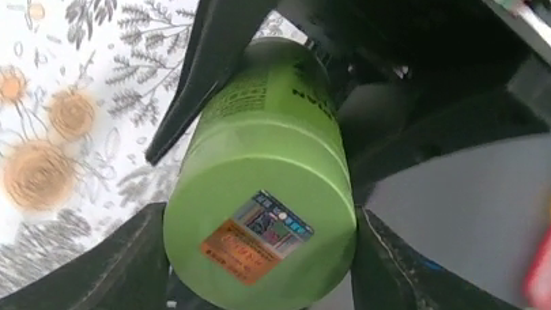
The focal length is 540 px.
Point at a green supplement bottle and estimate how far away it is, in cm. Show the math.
Pixel: (260, 216)
Edge pixels: (173, 192), (345, 164)
Size in pixels = sqrt((345 - 173)^2 + (192 - 164)^2) = 174 px
True size: about 4.5 cm
Distance = focal length * true size / size in pixels = 540 * 4.5 / 174 = 14.0 cm
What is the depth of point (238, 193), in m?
0.128
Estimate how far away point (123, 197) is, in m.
0.346
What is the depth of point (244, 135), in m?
0.131
